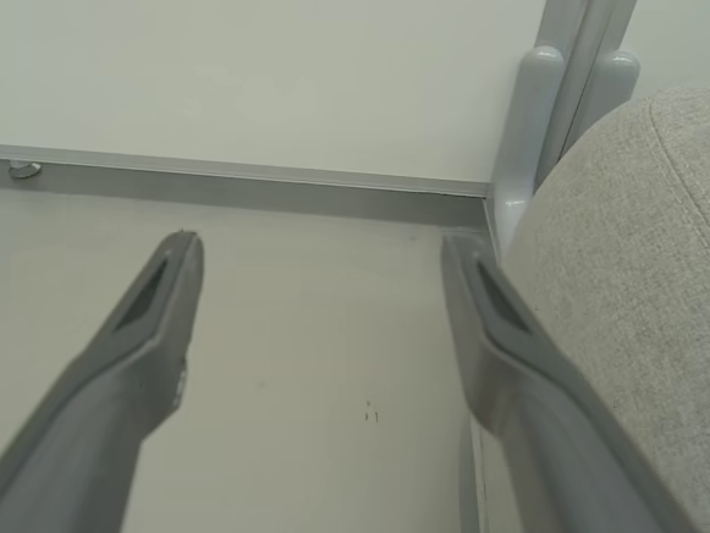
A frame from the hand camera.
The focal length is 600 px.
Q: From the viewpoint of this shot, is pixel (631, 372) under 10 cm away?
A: no
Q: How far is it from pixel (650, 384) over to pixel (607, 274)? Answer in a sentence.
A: The distance is about 5.4 cm.
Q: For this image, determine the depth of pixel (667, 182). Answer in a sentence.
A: I'd say 24.8 cm.
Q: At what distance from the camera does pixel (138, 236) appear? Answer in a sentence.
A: Pixel (138, 236) sits about 64.8 cm away.
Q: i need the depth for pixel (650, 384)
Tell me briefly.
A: Somewhere near 20.6 cm.
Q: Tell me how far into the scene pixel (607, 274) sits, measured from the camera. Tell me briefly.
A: Roughly 24.7 cm from the viewpoint.
